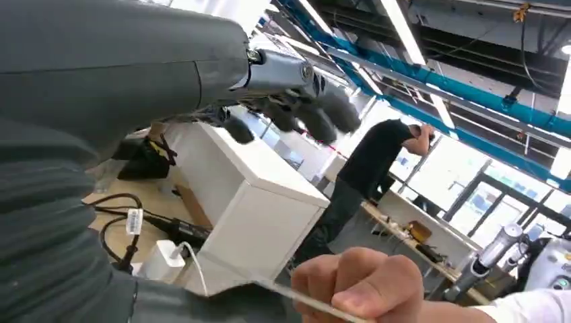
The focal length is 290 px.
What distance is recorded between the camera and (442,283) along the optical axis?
6.668 feet

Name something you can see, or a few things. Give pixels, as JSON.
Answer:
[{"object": "card", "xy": [314, 303]}]

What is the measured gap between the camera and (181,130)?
96.9 centimetres

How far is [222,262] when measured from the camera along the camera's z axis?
452mm
